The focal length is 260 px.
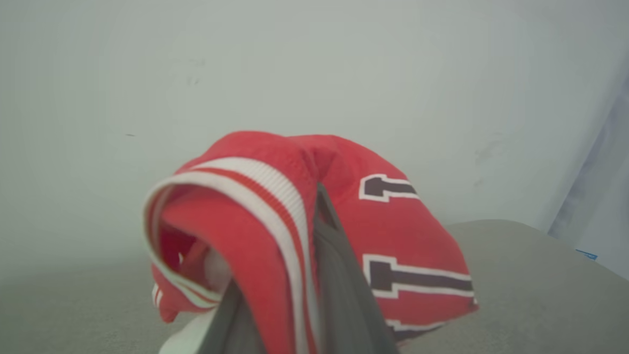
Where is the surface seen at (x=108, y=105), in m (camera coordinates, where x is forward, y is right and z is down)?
(0.405, -0.334, -0.117)

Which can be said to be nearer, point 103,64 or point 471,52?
point 103,64

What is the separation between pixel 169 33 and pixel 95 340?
41.9 cm

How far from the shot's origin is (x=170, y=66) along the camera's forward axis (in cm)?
40.9

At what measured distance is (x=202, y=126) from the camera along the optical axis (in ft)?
1.50

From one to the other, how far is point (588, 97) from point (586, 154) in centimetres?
19.0

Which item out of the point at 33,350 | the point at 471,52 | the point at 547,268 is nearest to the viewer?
the point at 33,350

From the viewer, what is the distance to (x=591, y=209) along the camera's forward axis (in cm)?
77.5

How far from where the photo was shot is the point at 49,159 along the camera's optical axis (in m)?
0.41

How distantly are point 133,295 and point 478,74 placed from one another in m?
0.74

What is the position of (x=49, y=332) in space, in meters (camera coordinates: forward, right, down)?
(0.255, -0.282, 0.167)

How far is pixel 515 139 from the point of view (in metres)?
0.68

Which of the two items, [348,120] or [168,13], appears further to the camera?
[348,120]

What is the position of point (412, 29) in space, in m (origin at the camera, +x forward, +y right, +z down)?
(0.494, 0.187, -0.283)

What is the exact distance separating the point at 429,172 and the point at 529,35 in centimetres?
37.6

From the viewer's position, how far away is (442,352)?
285mm

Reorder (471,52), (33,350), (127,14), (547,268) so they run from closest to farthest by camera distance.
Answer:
1. (33,350)
2. (127,14)
3. (547,268)
4. (471,52)

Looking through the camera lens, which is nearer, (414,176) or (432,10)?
(432,10)

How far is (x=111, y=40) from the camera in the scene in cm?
37.4

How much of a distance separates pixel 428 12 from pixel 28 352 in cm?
74.7

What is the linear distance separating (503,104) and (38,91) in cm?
91.3

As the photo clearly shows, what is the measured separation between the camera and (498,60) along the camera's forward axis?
573 mm

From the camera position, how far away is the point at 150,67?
0.40 m
